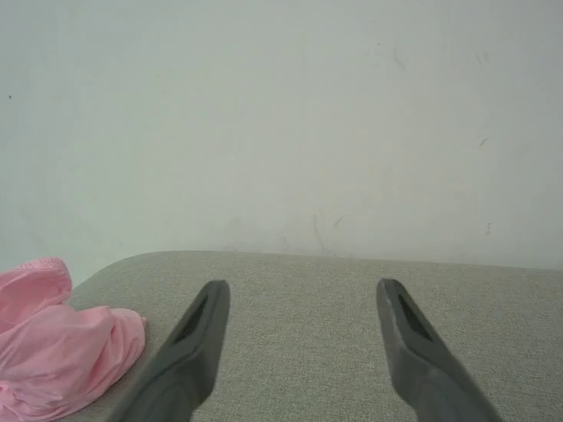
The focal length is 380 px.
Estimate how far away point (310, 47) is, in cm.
49.4
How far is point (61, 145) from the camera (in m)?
0.640
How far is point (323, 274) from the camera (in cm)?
44.3
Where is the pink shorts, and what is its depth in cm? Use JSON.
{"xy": [32, 352], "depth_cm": 24.0}
